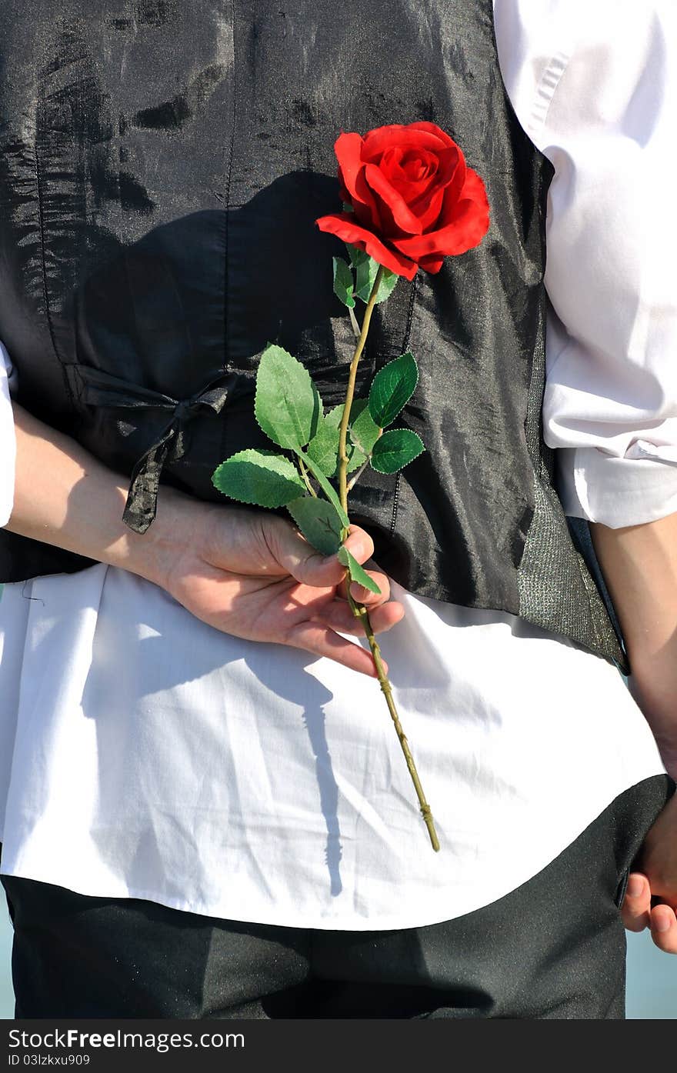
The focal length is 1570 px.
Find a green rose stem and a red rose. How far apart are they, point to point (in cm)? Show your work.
Green rose stem: at (355, 604), depth ≈ 96.7 cm
Red rose: at (408, 198), depth ≈ 90.3 cm
Gap across the image ≈ 23.9 cm
Depth gap = 96.7 - 90.3 = 6.4 cm
Total distance = √(gap across the image² + depth gap²) = √(23.9² + 6.4²) = 24.7 cm
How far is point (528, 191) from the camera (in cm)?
99.0
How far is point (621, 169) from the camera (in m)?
0.964
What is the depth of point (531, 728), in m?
1.003
